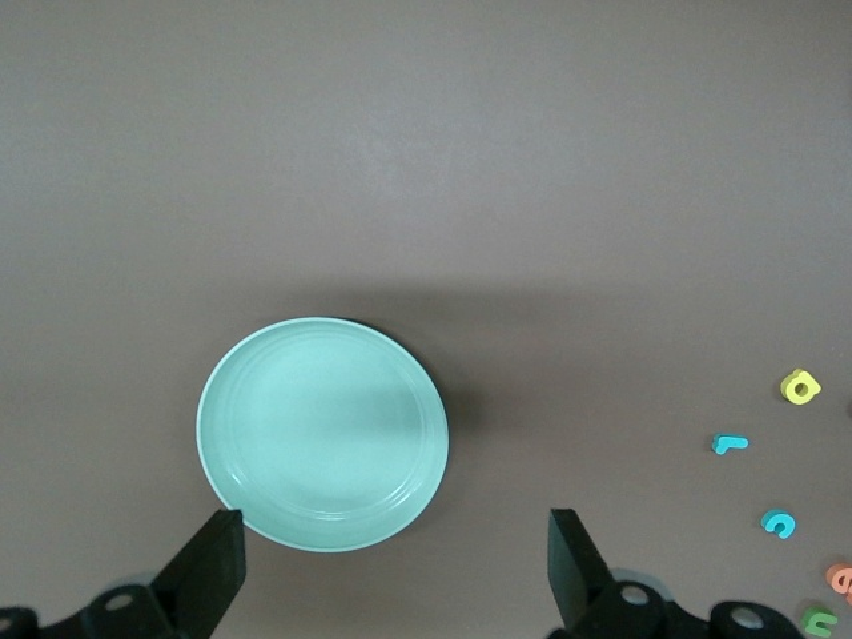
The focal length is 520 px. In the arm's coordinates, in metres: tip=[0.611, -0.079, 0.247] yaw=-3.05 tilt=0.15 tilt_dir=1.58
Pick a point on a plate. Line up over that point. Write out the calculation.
Plate: pixel (324, 439)
Where the gripper would land: (420, 329)
Gap right in the image ≈ -0.082 m
Gap up in the image ≈ -0.092 m
Image right, in the arm's axes = (cos(yaw), sin(yaw)) = (cos(-3.05), sin(-3.05)) = (-0.996, -0.091)
Image up, in the arm's axes = (-sin(yaw), cos(yaw)) = (0.091, -0.996)
Move = gap right × image right + gap up × image up = -0.082 × (-0.996, -0.091) + (-0.092) × (0.091, -0.996) = (0.073, 0.099) m
Goal = tip + move = (0.611, -0.079) + (0.073, 0.099) = (0.684, 0.020) m
Distance to move = √(0.073² + 0.099²) = 0.123 m
Lined up before moving (within 0.02 m)? 0.123 ≥ 0.02, so no
